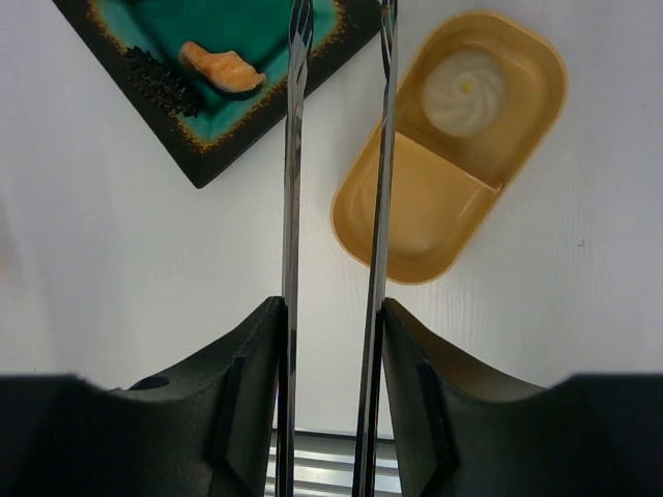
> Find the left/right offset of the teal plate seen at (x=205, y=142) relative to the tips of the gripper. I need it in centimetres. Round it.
left: 11
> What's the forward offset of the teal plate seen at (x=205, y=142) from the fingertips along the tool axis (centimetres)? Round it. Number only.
22
